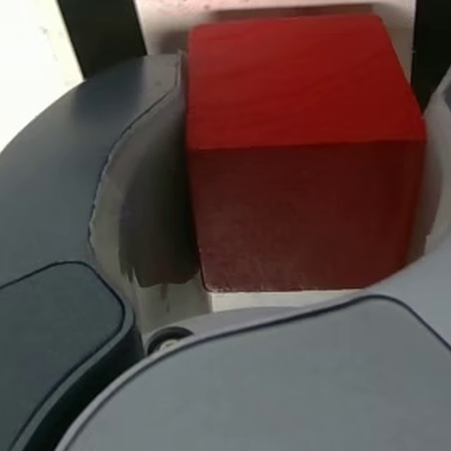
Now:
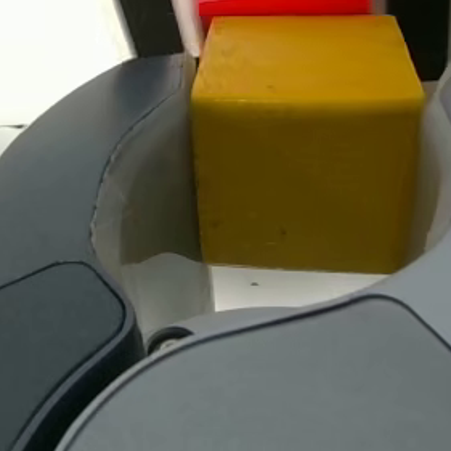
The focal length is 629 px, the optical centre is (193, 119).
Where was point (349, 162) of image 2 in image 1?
hidden
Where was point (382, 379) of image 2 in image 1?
on the gripper
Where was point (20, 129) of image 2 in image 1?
out of view
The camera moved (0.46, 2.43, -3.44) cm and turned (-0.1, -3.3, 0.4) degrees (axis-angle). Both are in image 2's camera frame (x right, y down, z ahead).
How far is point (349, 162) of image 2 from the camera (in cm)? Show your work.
Match in image 1: hidden, so can't triangulate
Depth by eye ≈ 10.7 cm
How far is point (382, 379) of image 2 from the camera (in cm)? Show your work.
Match in image 1: it moves with the camera, so can't triangulate
Depth by eye ≈ 5.5 cm
